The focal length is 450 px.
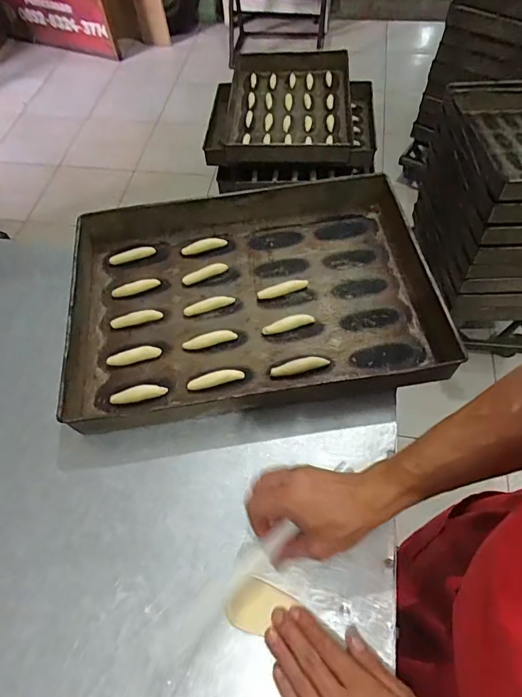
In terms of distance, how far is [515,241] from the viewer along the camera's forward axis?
1175mm

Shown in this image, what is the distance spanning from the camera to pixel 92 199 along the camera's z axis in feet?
6.944

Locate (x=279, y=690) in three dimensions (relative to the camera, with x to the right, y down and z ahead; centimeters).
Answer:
(1.8, 33.8, 44.2)

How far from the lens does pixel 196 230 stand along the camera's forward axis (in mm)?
756

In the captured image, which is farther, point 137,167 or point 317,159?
point 137,167

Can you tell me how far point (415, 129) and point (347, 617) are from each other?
1860mm

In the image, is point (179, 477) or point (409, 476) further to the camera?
point (179, 477)

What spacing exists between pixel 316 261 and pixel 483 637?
0.533m

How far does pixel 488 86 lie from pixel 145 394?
1389mm

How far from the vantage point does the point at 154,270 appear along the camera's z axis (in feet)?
2.411

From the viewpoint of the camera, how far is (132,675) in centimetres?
45.6

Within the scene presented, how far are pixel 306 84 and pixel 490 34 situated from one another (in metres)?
0.696

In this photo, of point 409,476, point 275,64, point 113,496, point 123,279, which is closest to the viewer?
point 409,476

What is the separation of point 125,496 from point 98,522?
4.1cm

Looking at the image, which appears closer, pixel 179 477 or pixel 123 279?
pixel 179 477

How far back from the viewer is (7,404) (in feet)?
2.005

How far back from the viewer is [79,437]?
0.581m

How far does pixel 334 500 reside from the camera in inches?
17.69

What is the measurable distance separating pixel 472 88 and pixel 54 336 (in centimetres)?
139.1

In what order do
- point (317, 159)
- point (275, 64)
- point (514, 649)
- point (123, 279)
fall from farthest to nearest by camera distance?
point (275, 64) > point (317, 159) > point (123, 279) > point (514, 649)

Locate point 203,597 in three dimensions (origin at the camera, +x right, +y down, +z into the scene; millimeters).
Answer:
(-62, 272, 488)

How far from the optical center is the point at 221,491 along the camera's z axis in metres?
0.545

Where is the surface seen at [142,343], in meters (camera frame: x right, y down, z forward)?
(-0.173, -0.007, 0.656)
